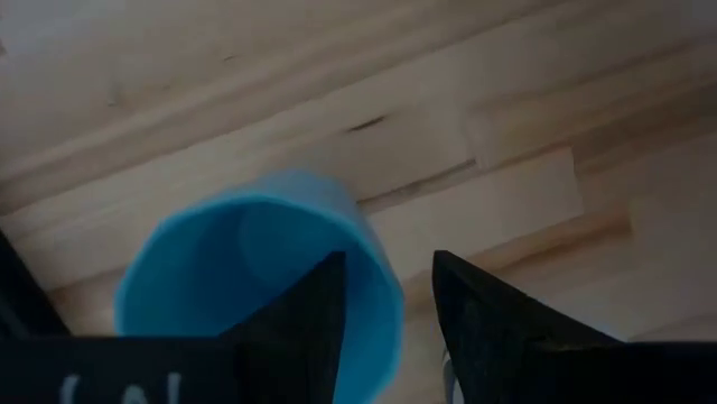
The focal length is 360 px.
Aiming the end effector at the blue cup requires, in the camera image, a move down.
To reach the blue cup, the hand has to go left.
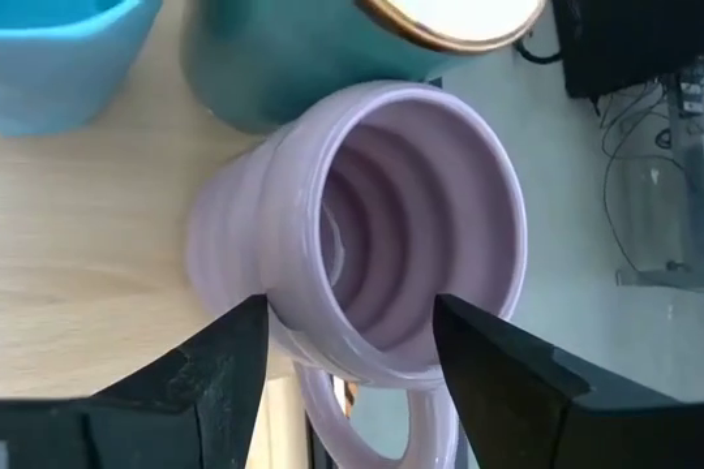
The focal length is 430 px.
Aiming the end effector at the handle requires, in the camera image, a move down.
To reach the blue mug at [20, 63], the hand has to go left.
